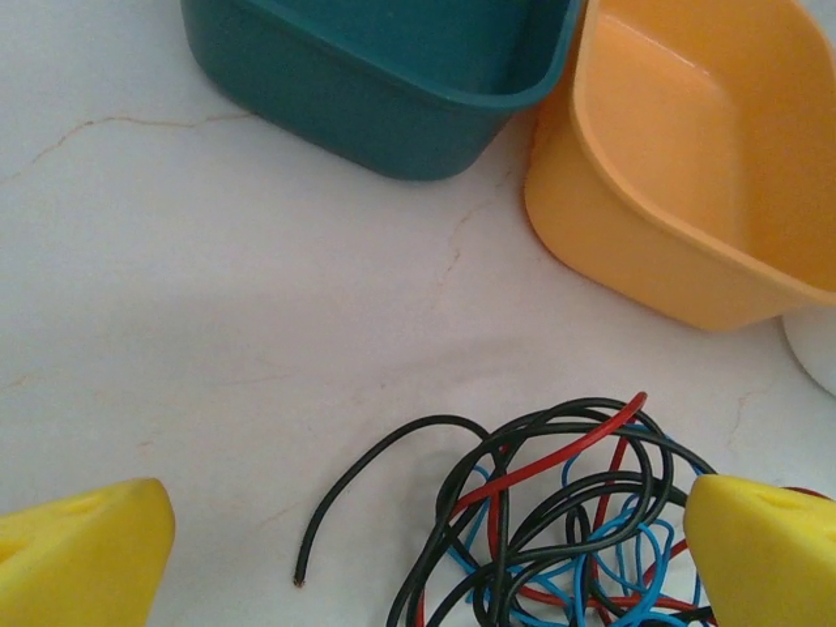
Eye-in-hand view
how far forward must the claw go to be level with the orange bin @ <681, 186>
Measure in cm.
around 24.1 cm
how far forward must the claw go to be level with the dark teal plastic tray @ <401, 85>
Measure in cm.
around 12.3 cm
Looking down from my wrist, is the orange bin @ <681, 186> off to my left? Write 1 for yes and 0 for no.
0
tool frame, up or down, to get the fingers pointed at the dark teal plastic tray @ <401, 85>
up
